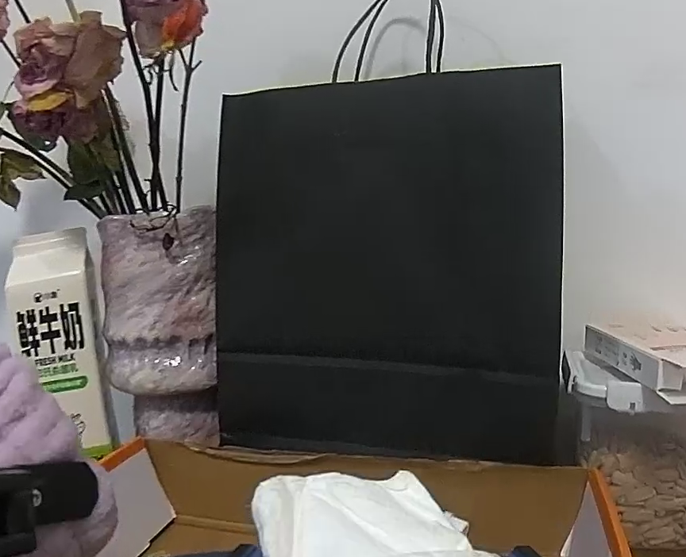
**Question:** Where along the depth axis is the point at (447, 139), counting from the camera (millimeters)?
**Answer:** 371 millimeters

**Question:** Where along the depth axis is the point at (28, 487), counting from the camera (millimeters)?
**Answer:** 122 millimeters

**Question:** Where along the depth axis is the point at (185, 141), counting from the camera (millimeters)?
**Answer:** 564 millimeters

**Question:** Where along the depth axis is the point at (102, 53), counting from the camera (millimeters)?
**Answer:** 372 millimeters

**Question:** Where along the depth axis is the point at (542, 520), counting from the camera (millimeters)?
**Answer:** 339 millimeters

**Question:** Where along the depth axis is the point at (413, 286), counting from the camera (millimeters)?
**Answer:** 387 millimeters

